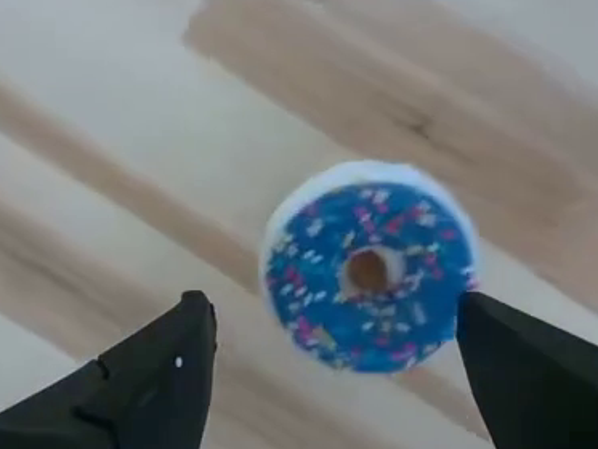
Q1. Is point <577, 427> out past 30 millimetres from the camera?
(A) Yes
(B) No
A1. A

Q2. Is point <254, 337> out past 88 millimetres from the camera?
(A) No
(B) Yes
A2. B

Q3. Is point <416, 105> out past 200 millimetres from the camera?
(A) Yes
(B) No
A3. B

